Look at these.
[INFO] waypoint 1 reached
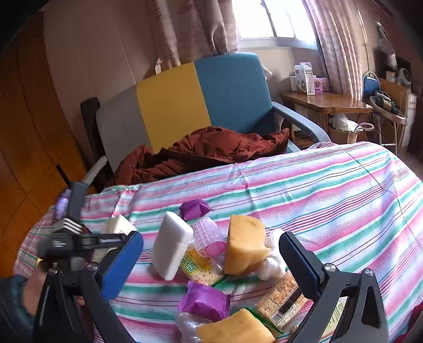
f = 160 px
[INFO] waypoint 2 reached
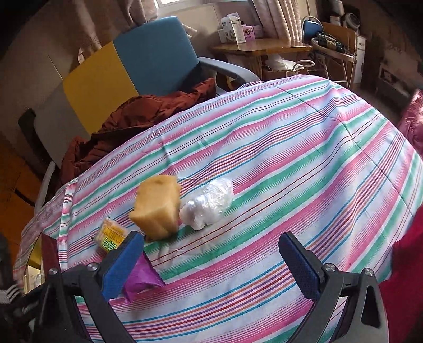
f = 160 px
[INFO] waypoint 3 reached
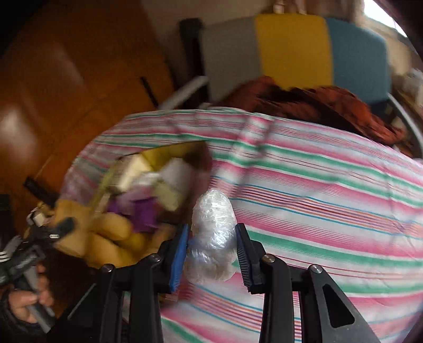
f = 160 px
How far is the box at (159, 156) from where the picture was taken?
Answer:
0.364 m
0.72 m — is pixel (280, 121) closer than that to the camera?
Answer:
Yep
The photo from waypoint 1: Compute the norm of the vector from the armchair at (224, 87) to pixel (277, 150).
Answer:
0.505 m
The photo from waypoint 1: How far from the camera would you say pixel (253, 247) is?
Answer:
0.184 m
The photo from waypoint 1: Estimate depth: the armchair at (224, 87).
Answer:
0.779 m
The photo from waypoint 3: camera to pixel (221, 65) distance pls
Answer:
0.784 m
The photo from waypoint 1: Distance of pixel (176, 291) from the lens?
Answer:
0.204 m
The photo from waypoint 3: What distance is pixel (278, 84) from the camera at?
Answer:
0.702 m
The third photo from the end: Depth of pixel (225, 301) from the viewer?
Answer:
0.161 m
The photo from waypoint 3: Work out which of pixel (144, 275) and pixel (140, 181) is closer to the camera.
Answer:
Pixel (144, 275)
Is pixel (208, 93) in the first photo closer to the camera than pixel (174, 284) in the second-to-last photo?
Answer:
Nope
